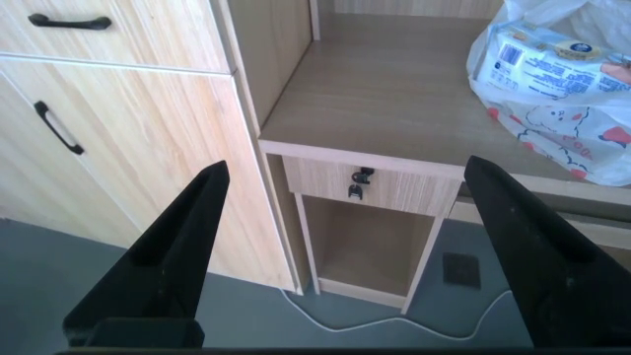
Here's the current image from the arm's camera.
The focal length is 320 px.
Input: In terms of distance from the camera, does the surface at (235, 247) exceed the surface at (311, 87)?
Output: yes
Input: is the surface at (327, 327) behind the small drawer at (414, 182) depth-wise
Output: yes
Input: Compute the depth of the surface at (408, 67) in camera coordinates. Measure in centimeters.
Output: 61.0
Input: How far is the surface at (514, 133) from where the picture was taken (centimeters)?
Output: 48.2
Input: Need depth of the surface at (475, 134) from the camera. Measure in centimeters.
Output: 49.1
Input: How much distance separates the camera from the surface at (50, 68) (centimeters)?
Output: 50.4
